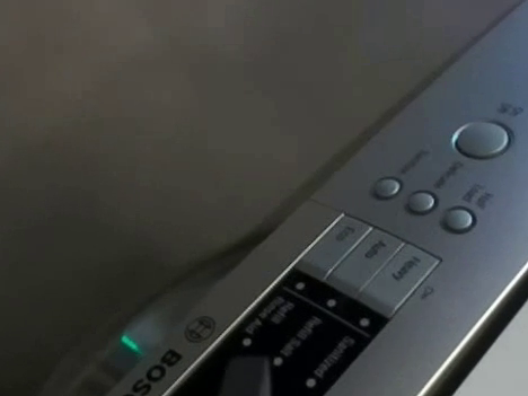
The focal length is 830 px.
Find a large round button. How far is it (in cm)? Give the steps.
Location: (482, 139)
Opposite edges: (454, 139), (509, 139)
Span in the image = 509 − 454 = 55 px
Actual span ≈ 2.2 cm
Depth = focal length × actual span ÷ span in the image = 830 × 2.2 ÷ 55 = 33.2 cm
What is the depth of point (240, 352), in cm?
28.5
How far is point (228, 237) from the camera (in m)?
0.349
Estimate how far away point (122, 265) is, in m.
0.357
